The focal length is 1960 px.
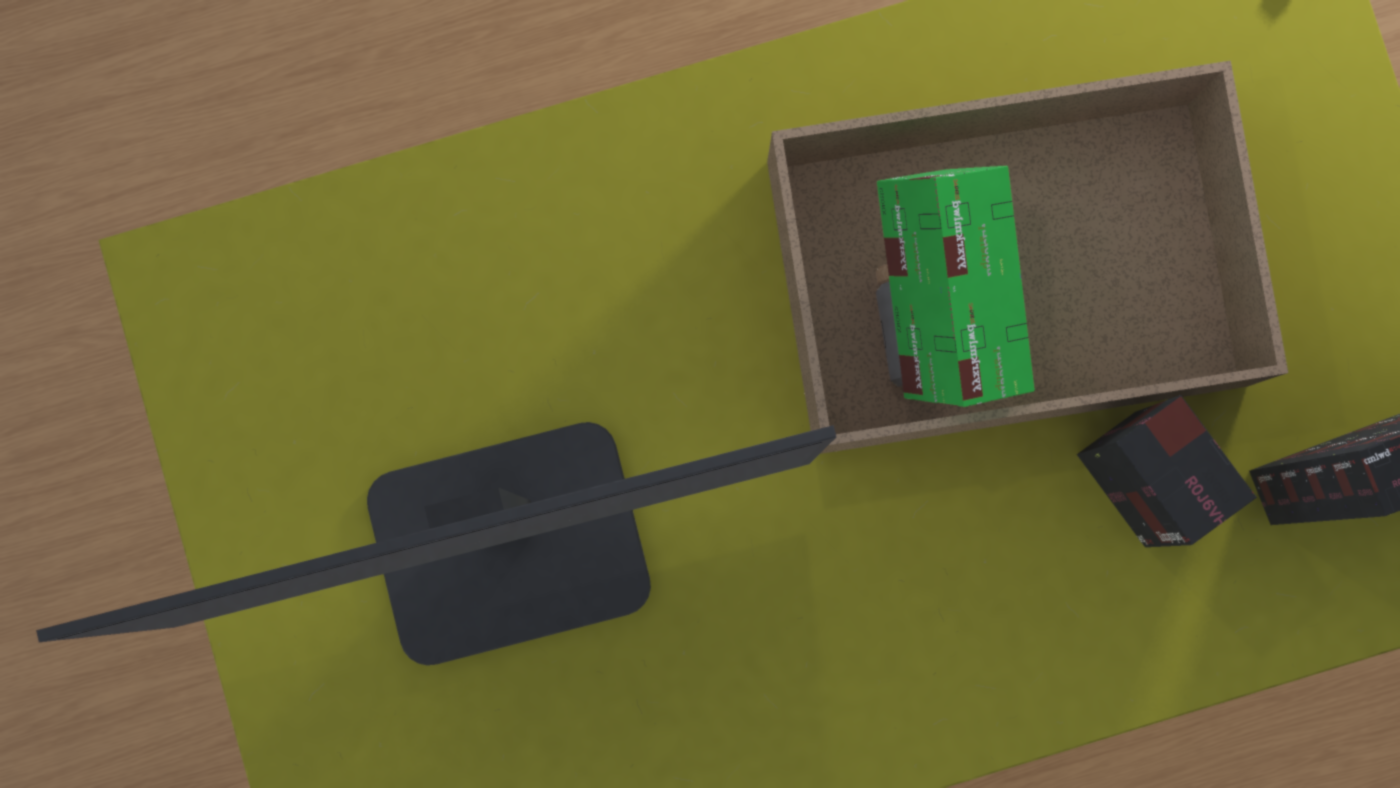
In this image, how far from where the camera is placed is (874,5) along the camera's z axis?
2413 mm

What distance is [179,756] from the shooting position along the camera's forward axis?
7.654 ft

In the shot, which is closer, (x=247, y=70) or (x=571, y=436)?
(x=571, y=436)

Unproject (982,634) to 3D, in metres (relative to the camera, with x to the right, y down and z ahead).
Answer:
(0.242, 0.206, 1.684)

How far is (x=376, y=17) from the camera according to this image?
7.916 ft

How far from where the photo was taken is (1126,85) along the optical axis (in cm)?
160.5

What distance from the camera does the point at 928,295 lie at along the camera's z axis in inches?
61.14

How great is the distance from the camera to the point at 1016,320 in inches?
61.03

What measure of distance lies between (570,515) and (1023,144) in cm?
60.0

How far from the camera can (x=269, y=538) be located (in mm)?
1692

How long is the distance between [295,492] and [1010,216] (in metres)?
0.653

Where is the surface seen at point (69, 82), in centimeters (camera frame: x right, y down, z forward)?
(-77.3, -38.2, 240.6)

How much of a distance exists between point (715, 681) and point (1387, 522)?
1.952 feet

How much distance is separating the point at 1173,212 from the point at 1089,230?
0.247 feet

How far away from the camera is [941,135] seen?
168.7 centimetres

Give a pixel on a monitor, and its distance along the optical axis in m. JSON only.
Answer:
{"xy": [495, 577], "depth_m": 1.679}

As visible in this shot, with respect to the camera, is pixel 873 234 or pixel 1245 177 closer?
pixel 1245 177

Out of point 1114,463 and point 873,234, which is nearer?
point 1114,463
